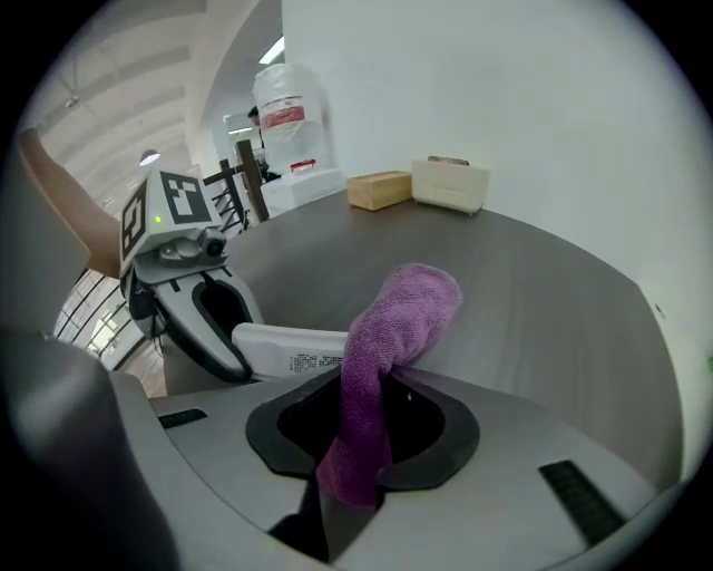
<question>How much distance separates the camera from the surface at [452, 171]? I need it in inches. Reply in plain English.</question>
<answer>The surface at [452, 171] is at a depth of 13.6 inches.</answer>
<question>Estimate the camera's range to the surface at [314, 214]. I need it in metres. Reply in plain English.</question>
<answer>The surface at [314, 214] sits 0.490 metres from the camera.</answer>
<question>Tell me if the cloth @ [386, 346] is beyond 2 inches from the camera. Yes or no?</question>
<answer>yes</answer>
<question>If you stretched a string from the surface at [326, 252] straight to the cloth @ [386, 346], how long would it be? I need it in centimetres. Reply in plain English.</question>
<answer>The surface at [326, 252] and the cloth @ [386, 346] sit about 25.1 centimetres from each other.</answer>
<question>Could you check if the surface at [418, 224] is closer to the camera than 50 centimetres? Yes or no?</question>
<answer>yes</answer>
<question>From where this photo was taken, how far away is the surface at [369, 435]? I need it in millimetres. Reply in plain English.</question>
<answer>The z-distance from the camera to the surface at [369, 435] is 83 millimetres.</answer>
